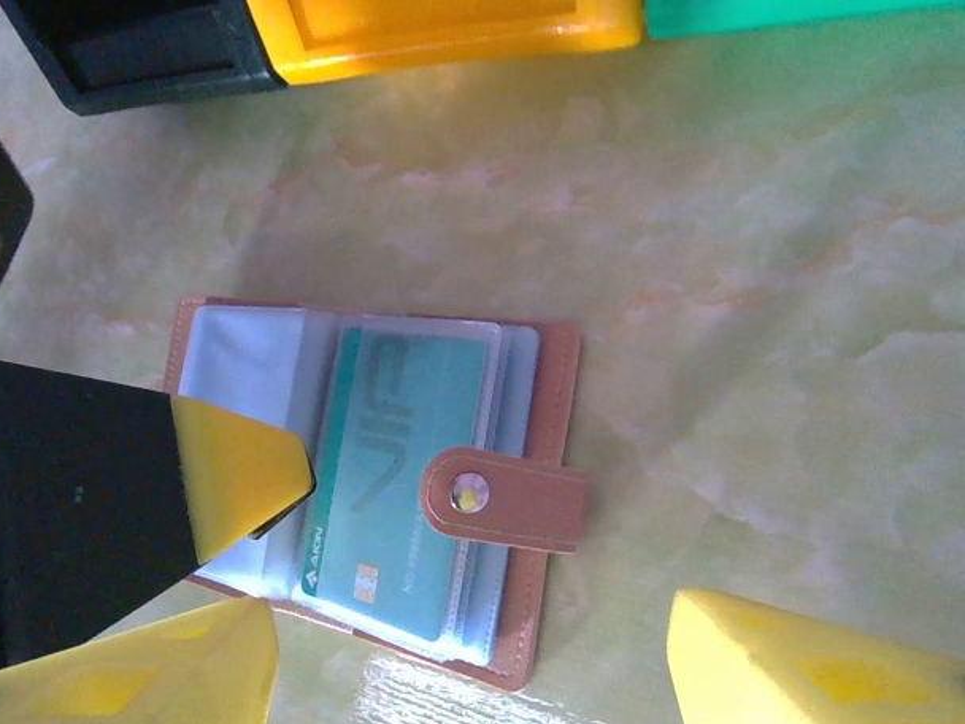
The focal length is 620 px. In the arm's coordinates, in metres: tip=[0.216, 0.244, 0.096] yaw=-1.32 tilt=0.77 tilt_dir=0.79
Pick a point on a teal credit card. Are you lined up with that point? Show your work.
Teal credit card: pixel (411, 431)
Going straight down, the gripper lands at: (612, 572)
Offset right in the image ≈ -0.055 m
Offset up in the image ≈ 0.041 m
Image right, in the arm's axes = (cos(yaw), sin(yaw)) = (cos(-1.32), sin(-1.32)) = (0.248, -0.969)
Image up, in the arm's axes = (-sin(yaw), cos(yaw)) = (0.969, 0.248)
Move = offset right × image right + offset up × image up = -0.055 × (0.248, -0.969) + 0.041 × (0.969, 0.248) = (0.026, 0.063) m
New position = tip + move = (0.216, 0.244) + (0.026, 0.063) = (0.242, 0.307) m
Length of the move = √(0.026² + 0.063²) = 0.068 m
Lined up (within 0.02 m)? 0.068 ≥ 0.02, so no
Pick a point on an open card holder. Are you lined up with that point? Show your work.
Open card holder: pixel (553, 383)
Going straight down, the gripper lands at: (612, 572)
Offset right in the image ≈ -0.012 m
Offset up in the image ≈ 0.053 m
Image right, in the arm's axes = (cos(yaw), sin(yaw)) = (cos(-1.32), sin(-1.32)) = (0.248, -0.969)
Image up, in the arm's axes = (-sin(yaw), cos(yaw)) = (0.969, 0.248)
Move = offset right × image right + offset up × image up = -0.012 × (0.248, -0.969) + 0.053 × (0.969, 0.248) = (0.048, 0.025) m
New position = tip + move = (0.216, 0.244) + (0.048, 0.025) = (0.264, 0.269) m
Length of the move = √(0.048² + 0.025²) = 0.054 m
Lined up (within 0.02 m)? 0.054 ≥ 0.02, so no
